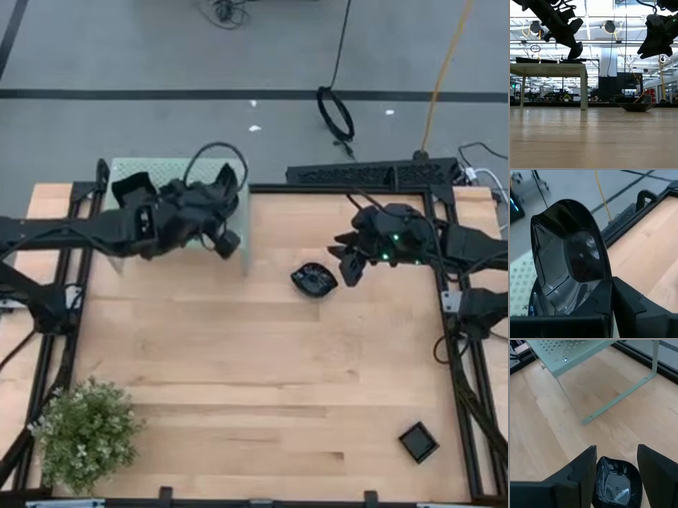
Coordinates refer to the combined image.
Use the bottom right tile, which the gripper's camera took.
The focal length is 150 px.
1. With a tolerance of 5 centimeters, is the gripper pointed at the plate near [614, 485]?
no
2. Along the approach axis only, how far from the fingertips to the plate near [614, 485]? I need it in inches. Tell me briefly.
The approach depth from the fingertips to the plate near [614, 485] is about 3.8 inches.
